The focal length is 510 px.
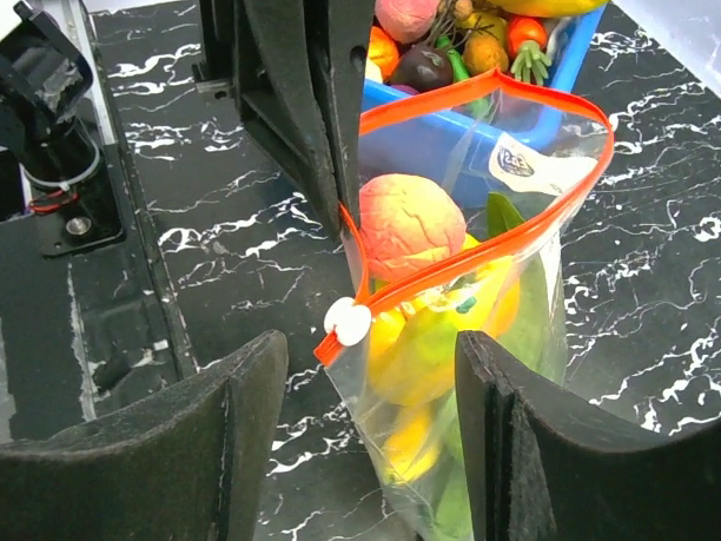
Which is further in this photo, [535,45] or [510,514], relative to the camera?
[535,45]

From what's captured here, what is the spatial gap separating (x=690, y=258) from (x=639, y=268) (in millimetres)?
61

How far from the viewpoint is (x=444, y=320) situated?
194 millimetres

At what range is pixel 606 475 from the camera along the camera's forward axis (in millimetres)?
48

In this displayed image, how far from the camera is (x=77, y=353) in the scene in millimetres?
416

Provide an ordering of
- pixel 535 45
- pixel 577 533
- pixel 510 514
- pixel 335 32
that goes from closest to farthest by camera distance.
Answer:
pixel 577 533 < pixel 510 514 < pixel 335 32 < pixel 535 45

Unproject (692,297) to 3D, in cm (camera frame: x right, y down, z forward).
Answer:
(31.8, 2.6, 46.4)

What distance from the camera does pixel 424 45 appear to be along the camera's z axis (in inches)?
20.35

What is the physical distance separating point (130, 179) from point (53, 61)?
0.129 m

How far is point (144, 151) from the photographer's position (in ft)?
1.756

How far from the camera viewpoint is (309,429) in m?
0.389

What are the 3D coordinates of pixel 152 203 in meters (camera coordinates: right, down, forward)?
(-0.196, -0.064, 0.500)

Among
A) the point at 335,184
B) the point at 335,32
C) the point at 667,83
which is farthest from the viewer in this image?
the point at 667,83

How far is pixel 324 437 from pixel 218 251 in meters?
0.195

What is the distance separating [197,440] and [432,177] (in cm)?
27.1

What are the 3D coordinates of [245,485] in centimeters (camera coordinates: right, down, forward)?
(-2.3, 4.3, 10.4)

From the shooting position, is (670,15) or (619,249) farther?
(670,15)

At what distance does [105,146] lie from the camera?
0.536 meters

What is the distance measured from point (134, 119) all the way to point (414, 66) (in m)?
0.299

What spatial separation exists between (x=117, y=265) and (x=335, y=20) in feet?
1.135

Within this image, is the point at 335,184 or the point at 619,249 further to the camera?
the point at 619,249

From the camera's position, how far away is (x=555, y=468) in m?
0.063

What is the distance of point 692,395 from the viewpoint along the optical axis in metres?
0.411
